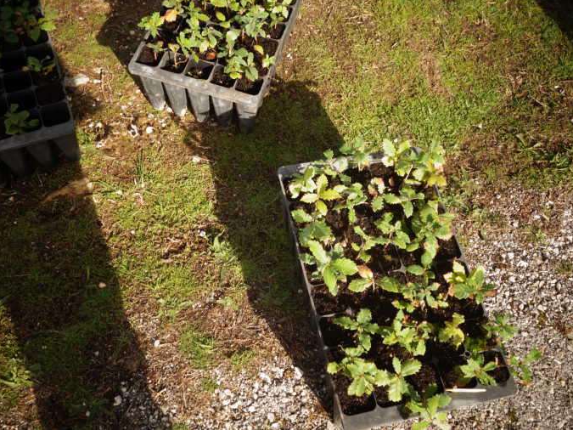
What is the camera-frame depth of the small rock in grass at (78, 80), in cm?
353.1
